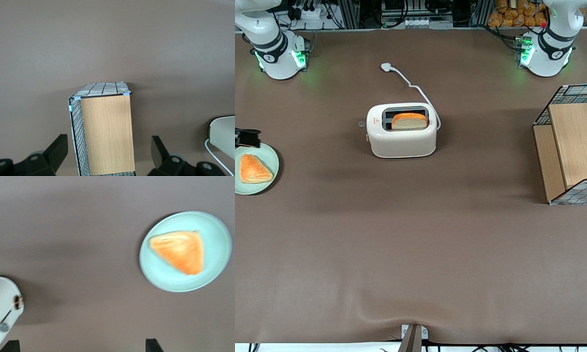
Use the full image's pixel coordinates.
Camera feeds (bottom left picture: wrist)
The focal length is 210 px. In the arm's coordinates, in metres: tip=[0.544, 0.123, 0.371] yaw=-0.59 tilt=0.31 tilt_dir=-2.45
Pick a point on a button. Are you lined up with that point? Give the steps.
Button: pixel (3, 326)
Where the gripper would land: (108, 221)
Offset right in the image ≈ -0.224 m
Offset up in the image ≈ -0.198 m
Image right, in the arm's axes = (cos(yaw), sin(yaw)) = (cos(-0.59), sin(-0.59)) = (0.831, -0.556)
Image up, in the arm's axes = (-sin(yaw), cos(yaw)) = (0.556, 0.831)
Move = offset right * image right + offset up * image up = -0.224 * (0.831, -0.556) + (-0.198) * (0.556, 0.831) = (-0.296, -0.040) m
New position = tip + move = (0.544, 0.123) + (-0.296, -0.040) = (0.248, 0.083) m
Length of the move = sqrt((-0.296)^2 + (-0.040)^2) = 0.299 m
Lined up (within 0.02 m)? 0.299 >= 0.02, so no
